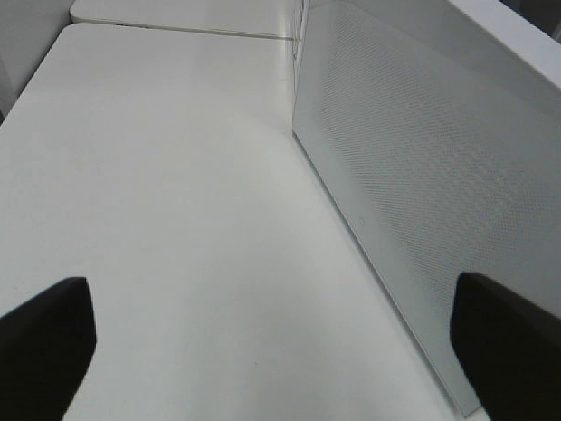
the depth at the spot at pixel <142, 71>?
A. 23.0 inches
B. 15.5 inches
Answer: A
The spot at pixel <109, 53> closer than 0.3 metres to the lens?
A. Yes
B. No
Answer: B
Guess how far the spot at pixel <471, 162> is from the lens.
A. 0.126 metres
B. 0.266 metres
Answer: B
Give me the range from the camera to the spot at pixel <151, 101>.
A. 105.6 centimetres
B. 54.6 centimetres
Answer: B
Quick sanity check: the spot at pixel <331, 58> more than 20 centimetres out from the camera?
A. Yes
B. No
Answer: A
